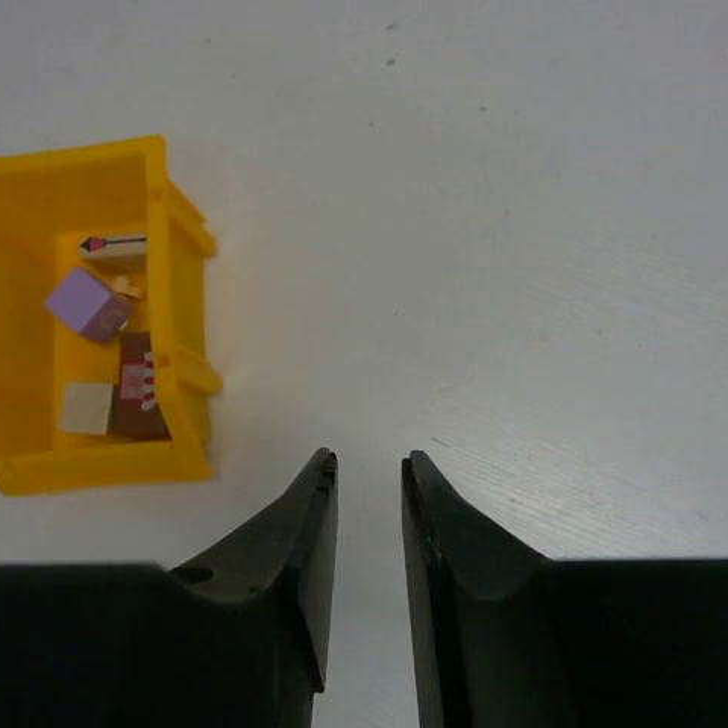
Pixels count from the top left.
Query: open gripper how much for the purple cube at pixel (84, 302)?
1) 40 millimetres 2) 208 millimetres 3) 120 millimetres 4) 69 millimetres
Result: 1
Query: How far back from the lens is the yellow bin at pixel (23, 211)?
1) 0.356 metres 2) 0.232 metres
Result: 1
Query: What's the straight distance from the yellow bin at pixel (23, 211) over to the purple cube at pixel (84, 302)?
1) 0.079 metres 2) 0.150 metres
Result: 1
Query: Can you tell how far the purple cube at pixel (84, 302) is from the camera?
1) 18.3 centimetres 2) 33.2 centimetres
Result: 2
